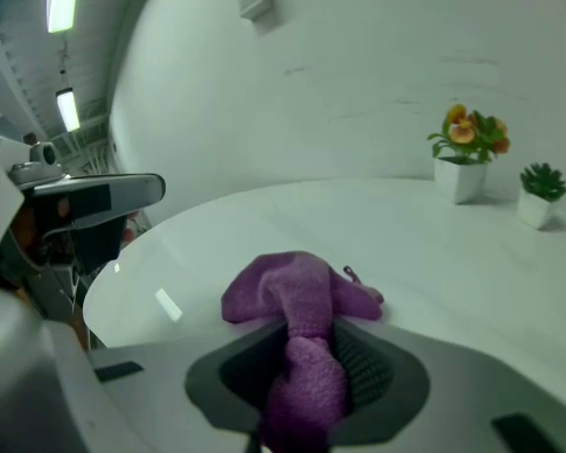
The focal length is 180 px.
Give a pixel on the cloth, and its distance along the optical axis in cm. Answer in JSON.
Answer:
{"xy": [287, 287], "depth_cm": 10.6}

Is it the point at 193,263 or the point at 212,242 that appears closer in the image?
the point at 193,263

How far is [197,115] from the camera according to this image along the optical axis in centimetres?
70.2

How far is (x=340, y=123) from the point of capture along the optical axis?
39.0cm

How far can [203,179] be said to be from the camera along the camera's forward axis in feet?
3.031

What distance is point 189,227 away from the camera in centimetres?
47.1

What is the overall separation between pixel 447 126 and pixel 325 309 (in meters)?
0.297

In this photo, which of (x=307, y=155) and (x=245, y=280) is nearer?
(x=245, y=280)

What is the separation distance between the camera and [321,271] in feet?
0.373

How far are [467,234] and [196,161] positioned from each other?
3.503ft

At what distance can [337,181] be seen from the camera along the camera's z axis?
1.471ft

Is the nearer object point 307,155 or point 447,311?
point 447,311

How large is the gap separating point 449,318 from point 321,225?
0.207 m

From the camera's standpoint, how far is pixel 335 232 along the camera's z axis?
0.245 metres

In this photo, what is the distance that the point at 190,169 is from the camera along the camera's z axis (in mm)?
966

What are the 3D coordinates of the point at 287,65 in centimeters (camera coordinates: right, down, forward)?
(-0.4, -43.6, 38.5)

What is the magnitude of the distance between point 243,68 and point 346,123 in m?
0.395

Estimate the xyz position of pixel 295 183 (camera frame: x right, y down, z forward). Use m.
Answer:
(0.038, -0.133, 0.539)
